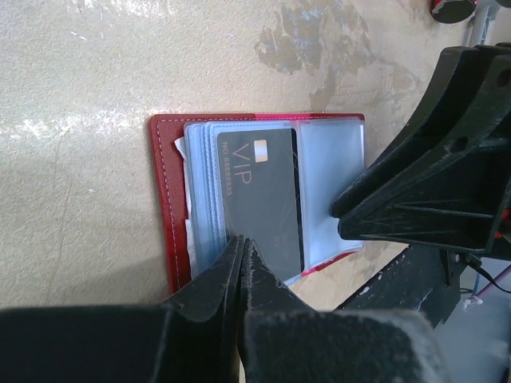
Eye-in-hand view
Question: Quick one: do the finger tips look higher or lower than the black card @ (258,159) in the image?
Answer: lower

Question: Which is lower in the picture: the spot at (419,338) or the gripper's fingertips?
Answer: the spot at (419,338)

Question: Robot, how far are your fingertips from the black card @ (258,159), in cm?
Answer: 4.3 centimetres

